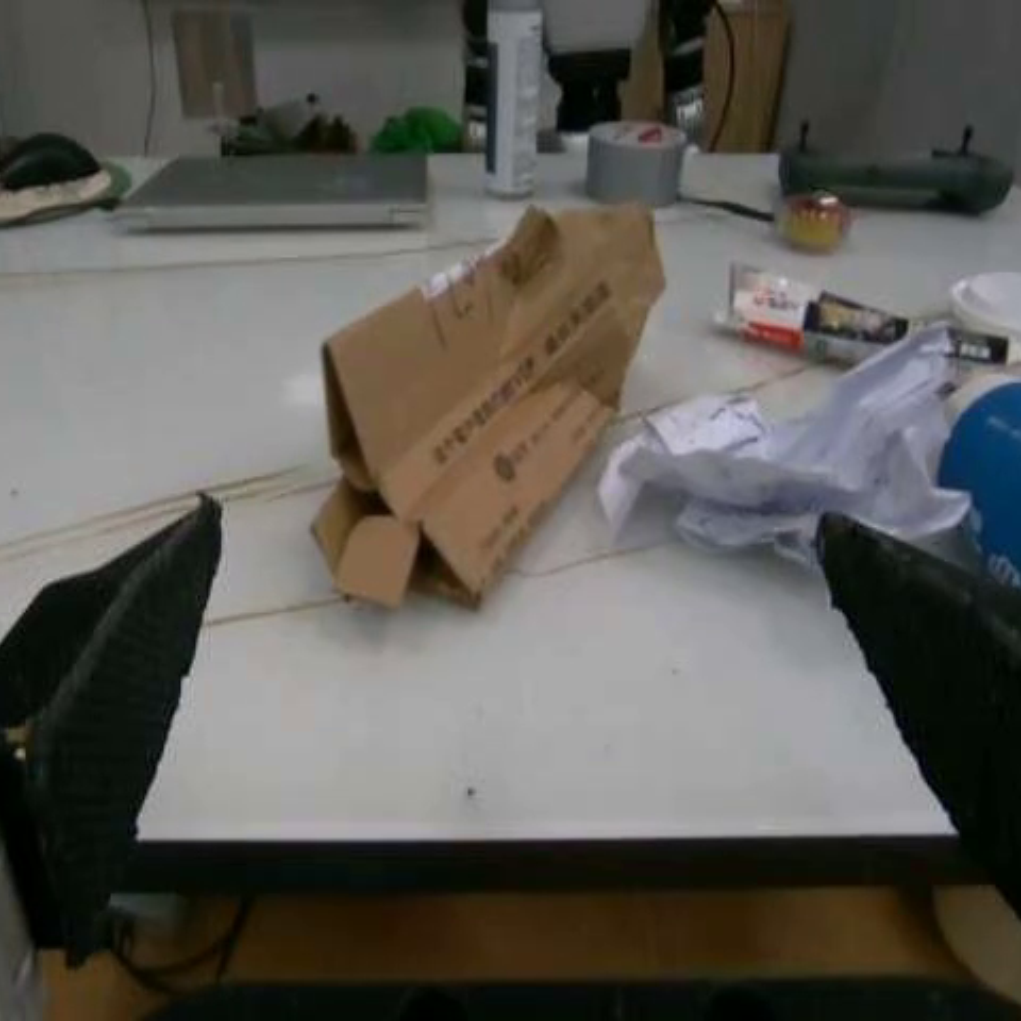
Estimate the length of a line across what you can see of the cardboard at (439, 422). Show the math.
Actual size: about 21.3 cm
Opposite edges: (332, 572), (592, 211)
Size in pixels = sqrt((592 - 332)^2 + (572 - 211)^2) = 445 px
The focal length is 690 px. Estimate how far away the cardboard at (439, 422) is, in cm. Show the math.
Depth = focal length * actual size / size in pixels = 690 * 21.3 / 445 = 33.0 cm
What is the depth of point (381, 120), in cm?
245.5
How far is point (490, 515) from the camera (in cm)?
32.3
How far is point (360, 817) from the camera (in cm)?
24.3
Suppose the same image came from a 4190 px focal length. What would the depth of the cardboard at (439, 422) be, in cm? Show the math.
Depth = focal length * actual size / size in pixels = 4190 * 21.3 / 445 = 200.6 cm
